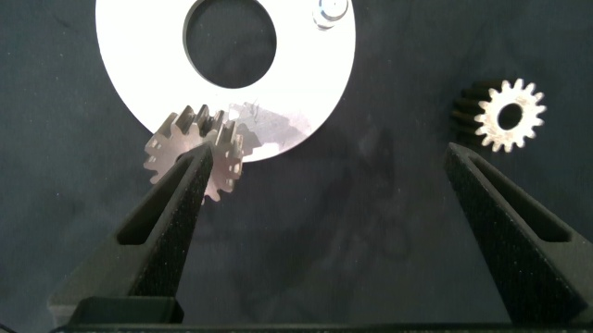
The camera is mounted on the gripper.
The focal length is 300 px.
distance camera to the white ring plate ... 16 cm
